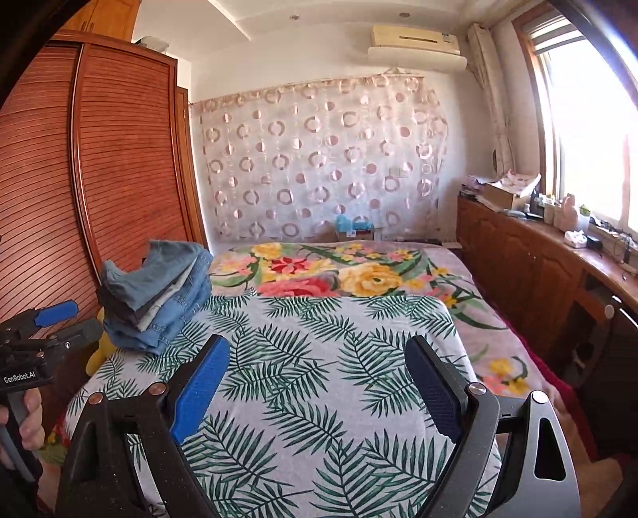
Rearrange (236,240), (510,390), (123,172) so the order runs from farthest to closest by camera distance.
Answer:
(236,240)
(123,172)
(510,390)

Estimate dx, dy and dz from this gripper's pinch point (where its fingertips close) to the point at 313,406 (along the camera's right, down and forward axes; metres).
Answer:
(-0.004, 0.137, 0.173)

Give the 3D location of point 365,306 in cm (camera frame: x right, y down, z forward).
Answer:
(10.1, 6.3, 50.3)

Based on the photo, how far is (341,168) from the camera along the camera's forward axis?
1977 millimetres

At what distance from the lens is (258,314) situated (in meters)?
0.508

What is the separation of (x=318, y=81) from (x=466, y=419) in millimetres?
2332

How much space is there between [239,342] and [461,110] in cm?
239.4

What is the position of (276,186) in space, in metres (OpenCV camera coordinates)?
(-0.343, -0.784, 2.116)

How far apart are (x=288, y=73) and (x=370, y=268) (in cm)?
186.4

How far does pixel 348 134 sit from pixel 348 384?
201.8cm

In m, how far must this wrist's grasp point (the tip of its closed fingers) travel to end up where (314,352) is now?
0.283

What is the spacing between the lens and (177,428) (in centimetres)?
6.1

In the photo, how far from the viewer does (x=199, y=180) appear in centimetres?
218.6

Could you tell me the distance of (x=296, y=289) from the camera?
1118mm

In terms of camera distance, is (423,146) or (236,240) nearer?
(423,146)

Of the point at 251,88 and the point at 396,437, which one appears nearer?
the point at 396,437

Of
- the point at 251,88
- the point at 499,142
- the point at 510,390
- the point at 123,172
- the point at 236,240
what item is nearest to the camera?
the point at 510,390

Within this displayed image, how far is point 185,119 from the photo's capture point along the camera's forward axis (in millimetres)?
1830

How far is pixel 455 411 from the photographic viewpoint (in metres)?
0.065

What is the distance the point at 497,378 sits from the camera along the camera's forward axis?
19.94 inches

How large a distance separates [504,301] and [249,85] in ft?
8.749

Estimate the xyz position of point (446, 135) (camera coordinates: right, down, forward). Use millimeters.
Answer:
(1115, -1190, 1698)

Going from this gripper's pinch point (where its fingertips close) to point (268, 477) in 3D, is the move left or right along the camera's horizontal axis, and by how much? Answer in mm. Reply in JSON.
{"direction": "left", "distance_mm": 53}

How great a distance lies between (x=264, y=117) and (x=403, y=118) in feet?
3.888

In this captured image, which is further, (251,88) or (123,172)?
(251,88)

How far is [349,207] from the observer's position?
2.105 meters

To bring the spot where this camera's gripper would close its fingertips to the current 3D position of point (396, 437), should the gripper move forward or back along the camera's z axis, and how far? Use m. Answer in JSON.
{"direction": "forward", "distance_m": 0.113}
